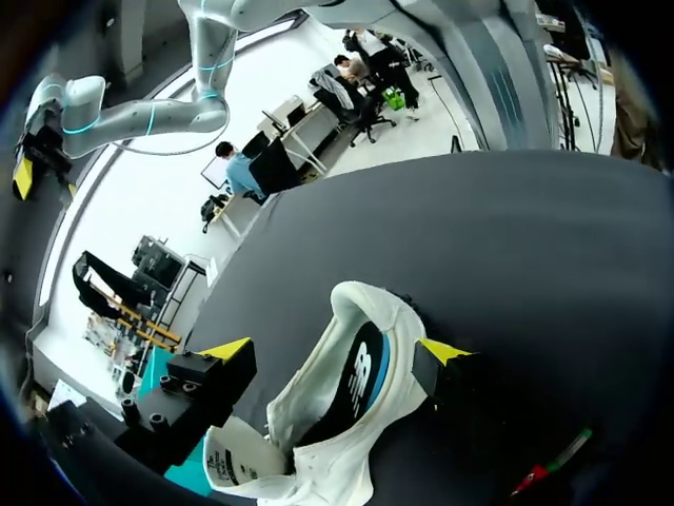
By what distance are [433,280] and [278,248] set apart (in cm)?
40.2

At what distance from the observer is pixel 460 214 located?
9.90 inches

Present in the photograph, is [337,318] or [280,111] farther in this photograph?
[280,111]

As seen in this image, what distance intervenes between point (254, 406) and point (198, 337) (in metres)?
0.439

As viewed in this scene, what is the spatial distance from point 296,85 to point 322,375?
163.03 inches

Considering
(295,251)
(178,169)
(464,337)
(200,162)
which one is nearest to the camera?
(464,337)

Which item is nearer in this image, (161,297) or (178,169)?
(161,297)

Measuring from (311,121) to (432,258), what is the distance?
388.9 cm

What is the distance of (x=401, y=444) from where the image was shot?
146 mm

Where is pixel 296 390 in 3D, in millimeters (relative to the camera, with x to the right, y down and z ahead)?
(-31, 105, 154)

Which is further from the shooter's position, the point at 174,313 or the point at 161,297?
the point at 174,313

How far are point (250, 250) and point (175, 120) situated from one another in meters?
0.463

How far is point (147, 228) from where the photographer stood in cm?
201.8

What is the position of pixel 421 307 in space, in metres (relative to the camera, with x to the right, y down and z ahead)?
(0.093, 0.052, 0.223)

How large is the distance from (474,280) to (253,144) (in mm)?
1933

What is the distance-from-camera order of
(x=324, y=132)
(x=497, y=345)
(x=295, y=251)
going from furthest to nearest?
(x=324, y=132) → (x=295, y=251) → (x=497, y=345)

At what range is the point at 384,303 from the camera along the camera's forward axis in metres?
0.144

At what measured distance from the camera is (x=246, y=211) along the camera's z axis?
2448 mm

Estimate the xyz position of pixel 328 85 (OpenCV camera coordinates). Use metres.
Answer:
(-0.077, -1.876, 1.890)

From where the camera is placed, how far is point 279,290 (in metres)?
0.426

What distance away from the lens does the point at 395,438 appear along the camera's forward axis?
15.4 cm

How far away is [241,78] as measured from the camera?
237.0cm

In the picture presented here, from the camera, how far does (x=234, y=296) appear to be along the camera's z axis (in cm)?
56.0
